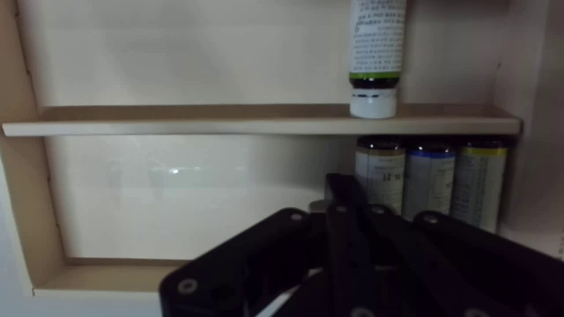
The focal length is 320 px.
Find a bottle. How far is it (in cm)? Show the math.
Pixel: (376, 14)
Opposite edges: (349, 57), (401, 59)
Size in the image = √((401 - 349)² + (59 - 57)²) = 52 px
True size ≈ 2.3 cm
Distance = focal length × true size / size in the image = 320 × 2.3 / 52 = 14.2 cm
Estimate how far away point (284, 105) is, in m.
0.170
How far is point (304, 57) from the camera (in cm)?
16.5
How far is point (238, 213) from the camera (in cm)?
18.7
